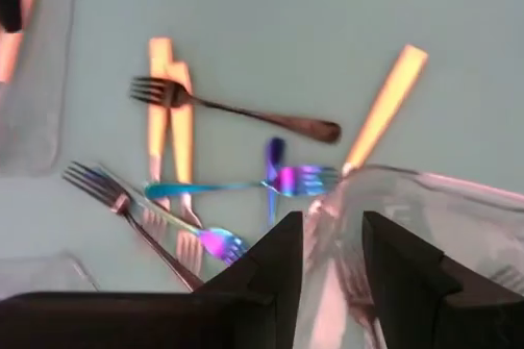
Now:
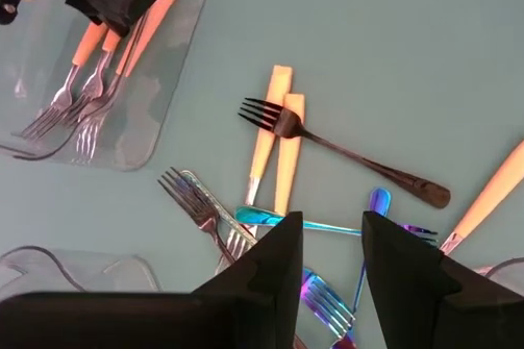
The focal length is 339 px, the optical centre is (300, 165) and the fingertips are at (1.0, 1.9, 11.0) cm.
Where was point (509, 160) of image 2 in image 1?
[387, 81]
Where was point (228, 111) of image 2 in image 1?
[119, 95]
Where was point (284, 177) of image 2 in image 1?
[183, 146]
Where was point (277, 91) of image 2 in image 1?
[158, 64]
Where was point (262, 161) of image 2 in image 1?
[158, 137]
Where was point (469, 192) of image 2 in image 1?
[356, 121]
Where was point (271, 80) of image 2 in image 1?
[150, 55]
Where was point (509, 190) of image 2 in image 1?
[391, 110]
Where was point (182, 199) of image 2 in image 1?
[93, 190]
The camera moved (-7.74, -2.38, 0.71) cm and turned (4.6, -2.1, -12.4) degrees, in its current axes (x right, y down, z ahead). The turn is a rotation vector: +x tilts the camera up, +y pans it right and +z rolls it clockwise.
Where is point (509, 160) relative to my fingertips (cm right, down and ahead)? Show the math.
Same point in image 1: (387, 81)
Lens distortion: small
With the camera's turn undone = (387, 81) rotated by (-4.6, 2.1, 12.4) degrees = (412, 130)
Shift in x = 412 - 509 = -97 px
Pixels from centre = 412 - 300 = 112 px
Depth = (focal length · move right - pixels from centre · move ahead) / shift = (339 · (-7.74) - 112 · 0.71) / (-97) = (-2623.86 - 79.52) / (-97) = -2703.38 / (-97) = 27.9 cm
Right of the camera ≈ 17.5 cm
Down from the camera ≈ -0.4 cm
Offset = (right, down, depth) - fingertips = (17.5, -0.4, 27.9) - (1.0, 1.9, 11.0) = (16.5, -2.3, 16.9) cm
Between the fingers? no
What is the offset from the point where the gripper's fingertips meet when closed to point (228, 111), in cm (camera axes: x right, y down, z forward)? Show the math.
Same point in image 1: (119, 95)
Lens distortion: small
With the camera's turn undone = (119, 95) rotated by (-4.6, 2.1, 12.4) degrees = (153, 89)
Shift in x = 153 - 228 = -75 px
Pixels from centre = 153 - 300 = -147 px
Depth = (focal length · move right - pixels from centre · move ahead) / shift = (339 · (-7.74) - (-147) · 0.71) / (-75) = (-2623.86 - (-104.37)) / (-75) = -2519.49 / (-75) = 33.6 cm
Right of the camera = (x - centre x) · depth / focal length = (228 - 300) · 33.6 / 339 = -7.1 cm
Down from the camera = (y - centre y) · depth / focal length = (111 - 165) · 33.6 / 339 = -5.4 cm
Offset = (right, down, depth) - fingertips = (-7.1, -5.4, 33.6) - (1.0, 1.9, 11.0) = (-8.1, -7.3, 22.6) cm
Between the fingers? no
